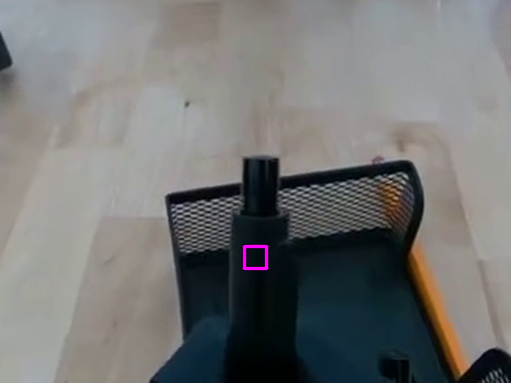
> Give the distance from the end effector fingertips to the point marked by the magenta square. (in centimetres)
3.2 cm.
